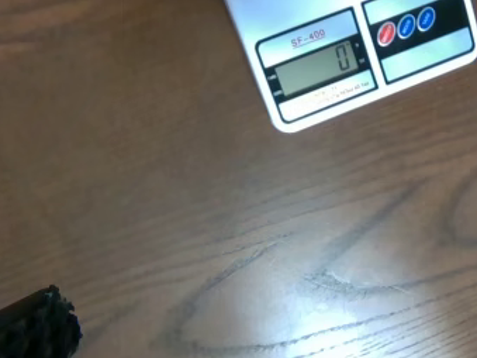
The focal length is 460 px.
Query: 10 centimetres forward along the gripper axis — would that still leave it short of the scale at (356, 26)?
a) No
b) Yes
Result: b) Yes
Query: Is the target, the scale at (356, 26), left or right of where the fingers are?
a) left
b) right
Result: b) right
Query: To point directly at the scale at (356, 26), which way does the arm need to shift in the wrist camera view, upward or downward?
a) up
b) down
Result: a) up
